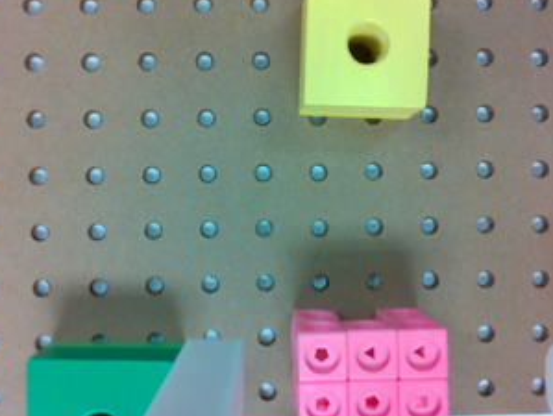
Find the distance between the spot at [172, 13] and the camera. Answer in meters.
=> 0.255 m
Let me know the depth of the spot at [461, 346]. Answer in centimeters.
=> 26.4 cm
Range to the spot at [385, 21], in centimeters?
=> 22.8 cm
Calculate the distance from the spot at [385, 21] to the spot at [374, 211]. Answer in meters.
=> 0.083 m
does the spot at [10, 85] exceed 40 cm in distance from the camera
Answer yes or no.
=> no
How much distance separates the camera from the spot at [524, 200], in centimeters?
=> 26.3 cm
